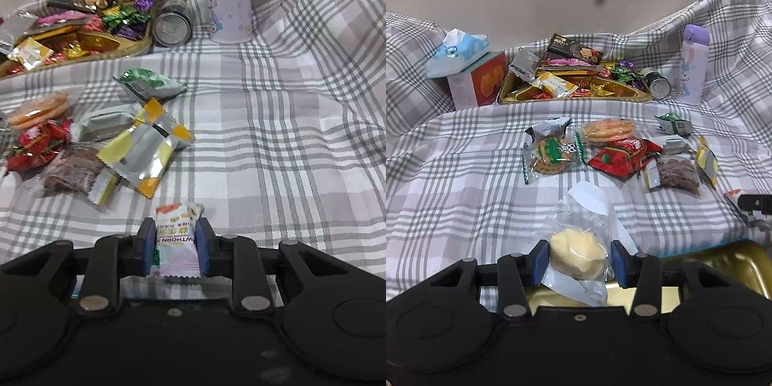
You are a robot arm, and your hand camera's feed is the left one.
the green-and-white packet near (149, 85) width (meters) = 0.034
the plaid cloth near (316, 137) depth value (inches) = 9.0
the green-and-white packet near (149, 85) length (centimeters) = 6.6
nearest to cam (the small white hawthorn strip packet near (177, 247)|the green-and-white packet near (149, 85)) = small white hawthorn strip packet
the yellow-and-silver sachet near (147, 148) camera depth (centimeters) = 21.9
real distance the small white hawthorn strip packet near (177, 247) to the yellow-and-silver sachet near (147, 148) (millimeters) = 109
